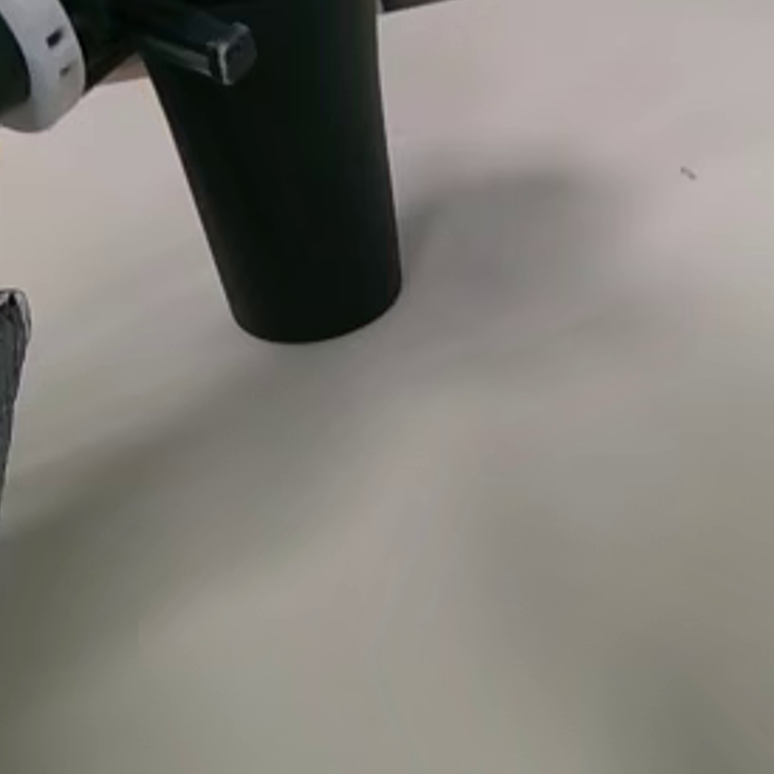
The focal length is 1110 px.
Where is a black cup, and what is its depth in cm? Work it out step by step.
Position in the image: (283, 148)
Endpoints: (178, 150), (386, 132)
Size in the image = sqrt((386 - 178)^2 + (150 - 132)^2) = 209 px
Physical size: about 6.3 cm
Depth = focal length * physical size / size in the image = 1110 * 6.3 / 209 = 33.5 cm
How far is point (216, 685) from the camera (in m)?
0.236
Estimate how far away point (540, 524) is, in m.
0.258
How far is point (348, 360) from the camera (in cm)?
33.9
